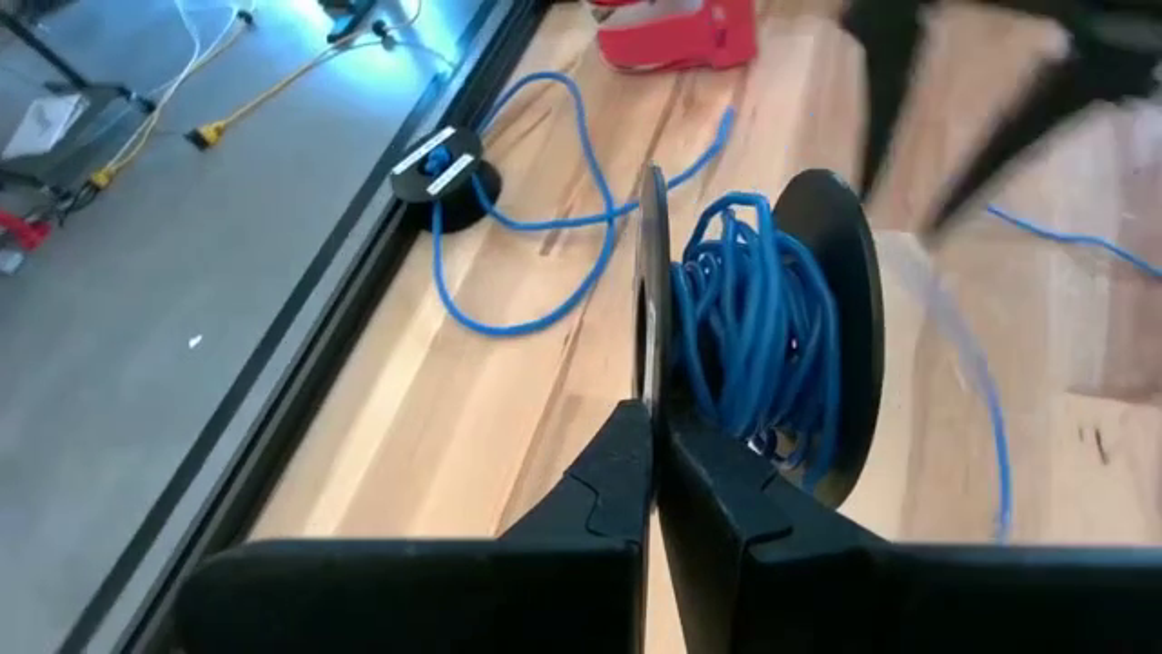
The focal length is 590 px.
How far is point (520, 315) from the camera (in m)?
0.349
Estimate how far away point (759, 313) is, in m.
0.111
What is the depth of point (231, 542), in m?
0.316
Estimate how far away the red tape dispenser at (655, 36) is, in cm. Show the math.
Real size ≈ 10.6 cm
Edges: (598, 36), (754, 36)
Size in pixels = 754 - 598 = 156 px
Distance = focal length * real size / size in pixels = 590 * 10.6 / 156 = 40.1 cm
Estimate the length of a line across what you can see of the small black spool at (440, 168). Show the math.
Real size ≈ 7.0 cm
Edges: (416, 144), (484, 212)
Size in pixels = sqrt((484 - 416)^2 + (212 - 144)^2) = 96 px
